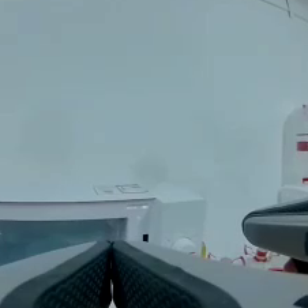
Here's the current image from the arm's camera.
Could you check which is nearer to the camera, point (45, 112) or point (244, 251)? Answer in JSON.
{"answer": "point (45, 112)"}
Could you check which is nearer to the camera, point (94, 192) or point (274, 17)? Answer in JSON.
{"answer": "point (94, 192)"}
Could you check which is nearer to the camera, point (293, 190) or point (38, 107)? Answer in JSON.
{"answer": "point (38, 107)"}
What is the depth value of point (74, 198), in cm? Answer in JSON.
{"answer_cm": 28.4}
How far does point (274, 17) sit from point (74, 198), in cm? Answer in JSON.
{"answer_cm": 183.9}
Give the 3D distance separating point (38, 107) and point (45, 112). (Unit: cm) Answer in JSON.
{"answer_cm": 4.2}
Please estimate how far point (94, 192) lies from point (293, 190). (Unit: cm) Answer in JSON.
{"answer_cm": 128.2}
